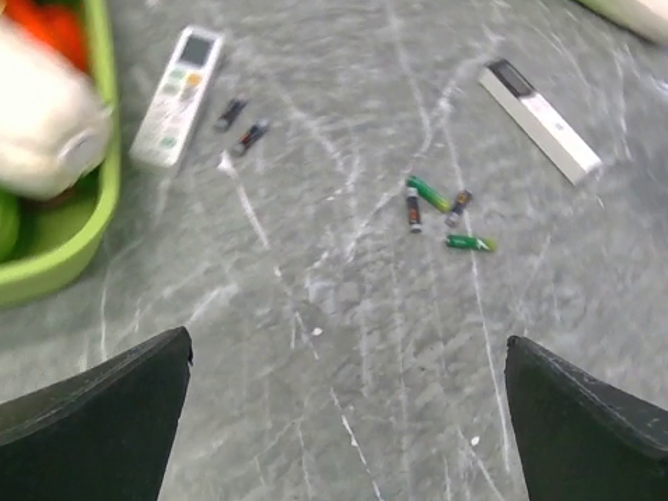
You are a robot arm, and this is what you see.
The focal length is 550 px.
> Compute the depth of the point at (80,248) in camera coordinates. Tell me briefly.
The camera is separated from the point at (80,248) by 32.1 centimetres.
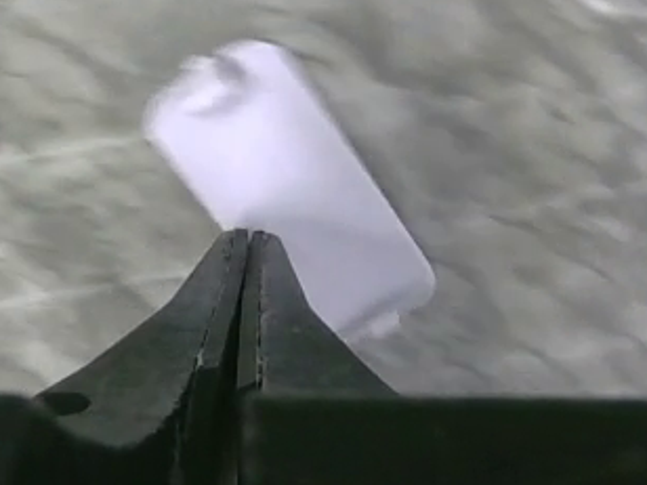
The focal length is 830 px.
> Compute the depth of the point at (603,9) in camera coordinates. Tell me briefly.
The camera is separated from the point at (603,9) by 14.0 centimetres.
